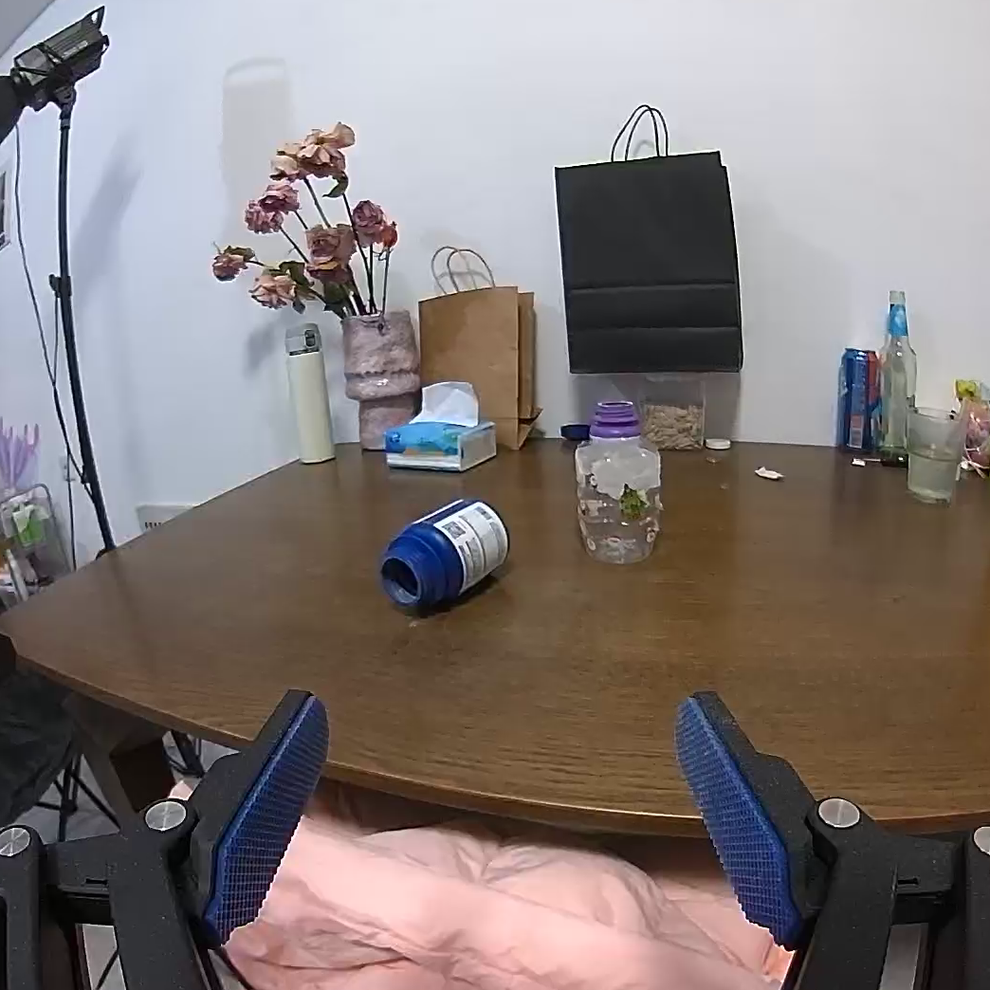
[request] Is it wrong to say the vase at column 381, row 360 isn't to the left of the cup at column 935, row 433?
[reply] yes
[request] If a depth cutoff kept only the closer of the vase at column 381, row 360 and the blue bottle at column 450, row 549, would the vase at column 381, row 360 be cut out?
[reply] yes
[request] Relative to the cup at column 935, row 433, does the vase at column 381, row 360 belong to the background or the foreground of the shot?
[reply] the background
[request] For someone standing behind the camera and facing the same way, is the cup at column 935, row 433 to their left or right of the blue bottle at column 450, row 549?
[reply] right
